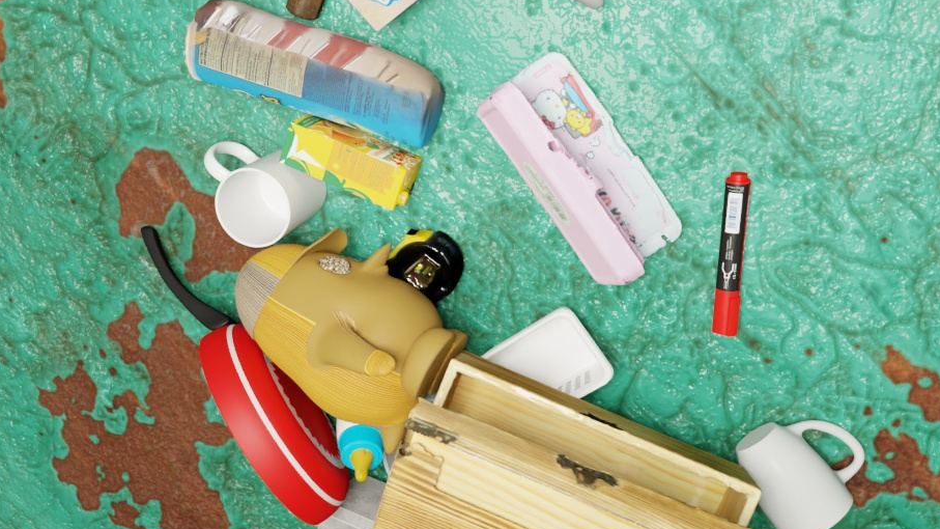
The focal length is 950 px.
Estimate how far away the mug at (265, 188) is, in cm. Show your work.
Edges: (215, 194), (326, 194)
Real size ≈ 10.4 cm
Size in the image = 326 - 215 = 111 px
Distance = focal length × real size / size in the image = 950 × 10.4 / 111 = 89.0 cm
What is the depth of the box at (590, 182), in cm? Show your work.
Edges: (506, 82), (641, 275)
Real size ≈ 20.5 cm
Size in the image = √((641 - 506)² + (275 - 82)²) = 236 px
Distance = focal length × real size / size in the image = 950 × 20.5 / 236 = 82.5 cm
